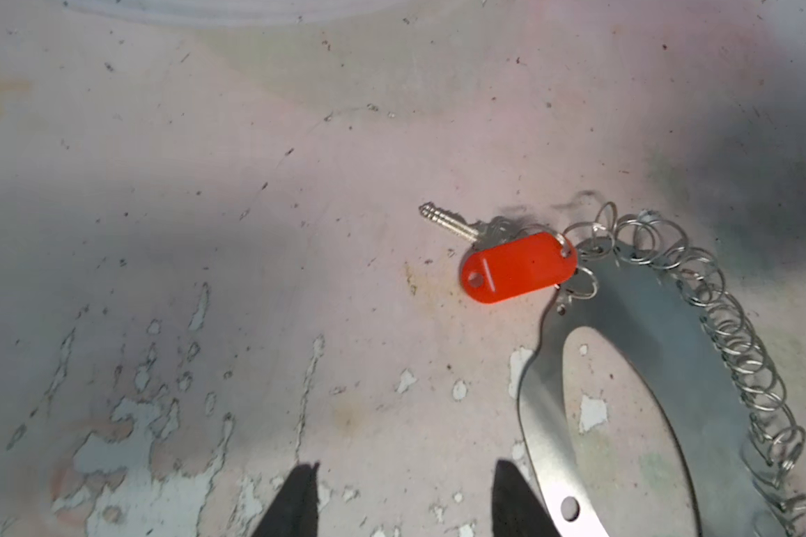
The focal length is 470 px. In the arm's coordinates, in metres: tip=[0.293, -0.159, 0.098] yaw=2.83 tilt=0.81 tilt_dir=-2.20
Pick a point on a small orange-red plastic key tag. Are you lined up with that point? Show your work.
Small orange-red plastic key tag: pixel (504, 271)
Where the gripper would land, going straight down: (333, 419)
Gap right in the picture ≈ 0.066 m
Gap up in the picture ≈ 0.052 m
Picture right, in the arm's axes = (cos(yaw), sin(yaw)) = (cos(2.83), sin(2.83)) = (-0.952, 0.307)
Picture up, in the arm's axes = (-sin(yaw), cos(yaw)) = (-0.307, -0.952)
Move = gap right × picture right + gap up × picture up = 0.066 × (-0.952, 0.307) + 0.052 × (-0.307, -0.952) = (-0.079, -0.029) m
Goal = tip + move = (0.293, -0.159) + (-0.079, -0.029) = (0.214, -0.188) m
Distance to move = √((-0.079)² + (-0.029)²) = 0.084 m
Lined up (within 0.02 m)? 0.084 ≥ 0.02, so no
